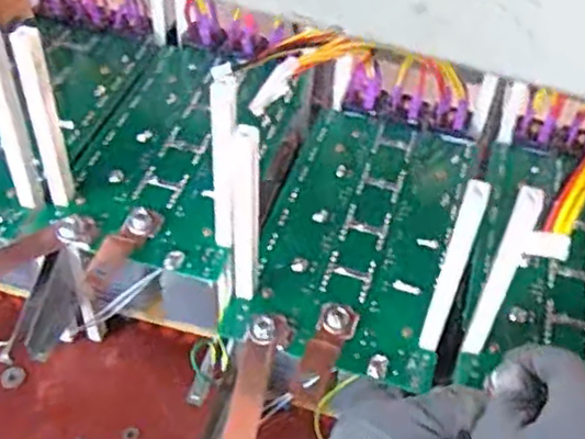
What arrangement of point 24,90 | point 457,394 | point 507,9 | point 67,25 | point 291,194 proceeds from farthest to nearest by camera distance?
point 67,25 → point 291,194 → point 24,90 → point 457,394 → point 507,9

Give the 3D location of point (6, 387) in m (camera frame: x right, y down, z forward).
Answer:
(-0.228, 0.134, 0.594)

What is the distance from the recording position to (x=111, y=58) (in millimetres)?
622

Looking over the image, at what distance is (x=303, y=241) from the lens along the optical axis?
0.492m

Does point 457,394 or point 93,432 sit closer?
point 457,394

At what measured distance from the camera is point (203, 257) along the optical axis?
18.71 inches

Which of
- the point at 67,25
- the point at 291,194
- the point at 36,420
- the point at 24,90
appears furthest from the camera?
the point at 67,25

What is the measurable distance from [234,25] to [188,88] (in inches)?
3.44

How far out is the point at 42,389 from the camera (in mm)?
596

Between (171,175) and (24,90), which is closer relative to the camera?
(24,90)

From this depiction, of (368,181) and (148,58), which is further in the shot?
(148,58)

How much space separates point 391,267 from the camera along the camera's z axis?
0.477 meters

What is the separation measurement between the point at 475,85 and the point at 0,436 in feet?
1.515

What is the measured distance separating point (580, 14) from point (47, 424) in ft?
1.733

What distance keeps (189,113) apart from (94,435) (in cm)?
25.8

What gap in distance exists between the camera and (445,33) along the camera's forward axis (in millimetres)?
179

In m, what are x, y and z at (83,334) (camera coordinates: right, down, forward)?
(-0.173, 0.095, 0.617)

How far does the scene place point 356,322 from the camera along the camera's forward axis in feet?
1.456

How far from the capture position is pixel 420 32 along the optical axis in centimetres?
18.2

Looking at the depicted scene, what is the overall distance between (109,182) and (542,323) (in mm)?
307

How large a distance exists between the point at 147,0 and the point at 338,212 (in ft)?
0.933

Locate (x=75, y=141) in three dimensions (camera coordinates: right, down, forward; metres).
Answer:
(-0.161, -0.058, 0.553)

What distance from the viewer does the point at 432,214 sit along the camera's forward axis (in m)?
0.509
